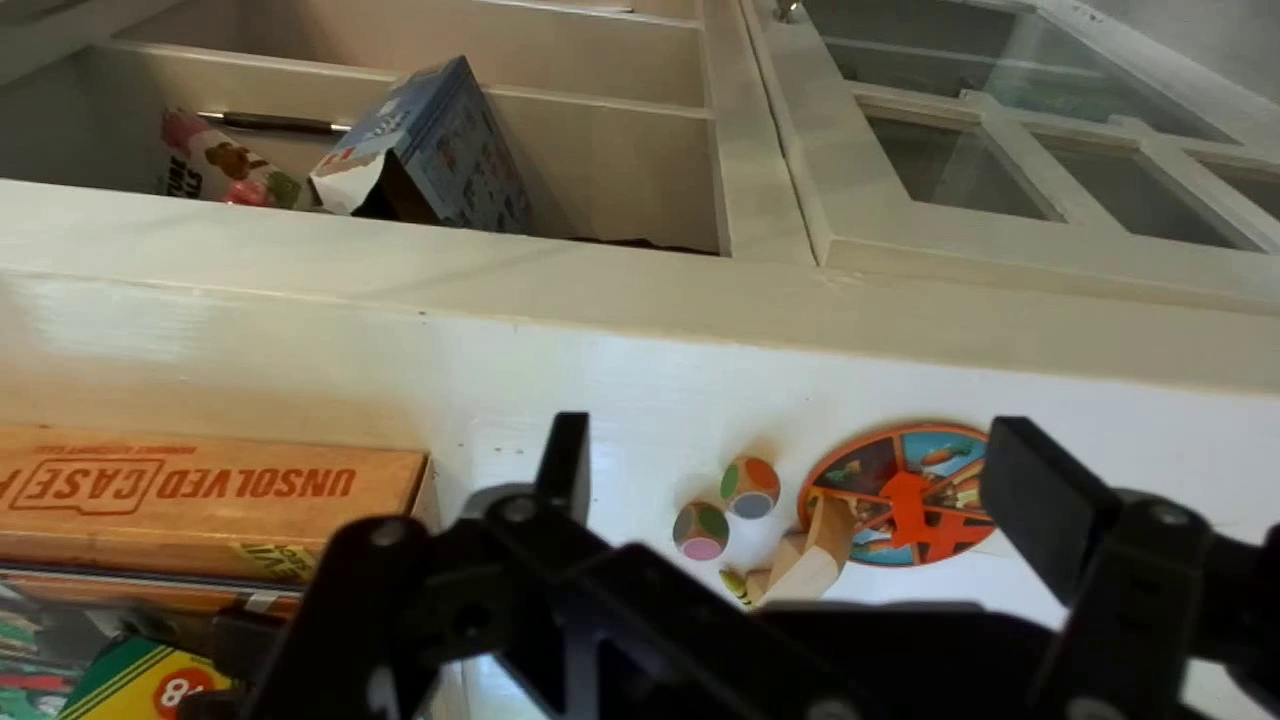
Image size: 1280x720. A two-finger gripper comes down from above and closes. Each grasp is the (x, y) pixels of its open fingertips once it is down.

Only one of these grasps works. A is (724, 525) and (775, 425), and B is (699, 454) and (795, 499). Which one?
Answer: B

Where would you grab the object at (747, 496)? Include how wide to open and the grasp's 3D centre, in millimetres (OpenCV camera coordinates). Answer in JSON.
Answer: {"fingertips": [[696, 483], [800, 473]], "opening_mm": 45, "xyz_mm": [45, 51, 319]}

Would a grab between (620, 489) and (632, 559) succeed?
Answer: No

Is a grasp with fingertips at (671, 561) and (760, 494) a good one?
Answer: No

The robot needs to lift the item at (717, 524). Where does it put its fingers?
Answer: [[663, 506], [737, 538]]

